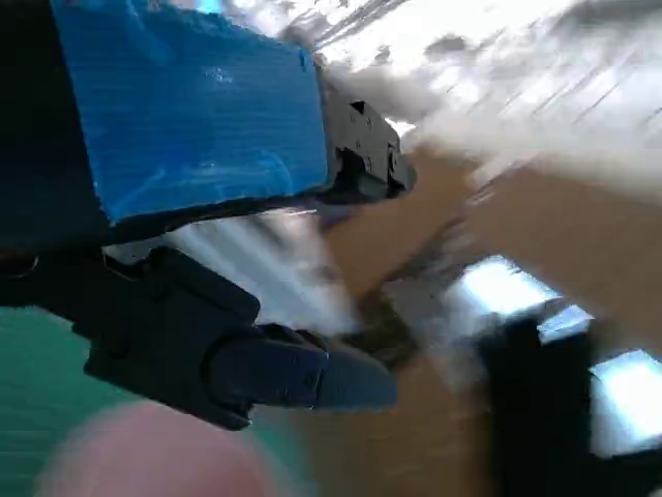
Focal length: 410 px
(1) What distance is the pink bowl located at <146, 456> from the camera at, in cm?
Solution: About 31.0 cm.
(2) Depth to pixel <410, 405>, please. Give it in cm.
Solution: Around 240.3 cm.
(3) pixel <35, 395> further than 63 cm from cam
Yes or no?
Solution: No
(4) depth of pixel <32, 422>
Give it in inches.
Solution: Estimated at 12.2 in.
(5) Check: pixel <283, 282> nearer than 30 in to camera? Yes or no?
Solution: No
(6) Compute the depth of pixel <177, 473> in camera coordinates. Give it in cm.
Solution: About 32.9 cm.
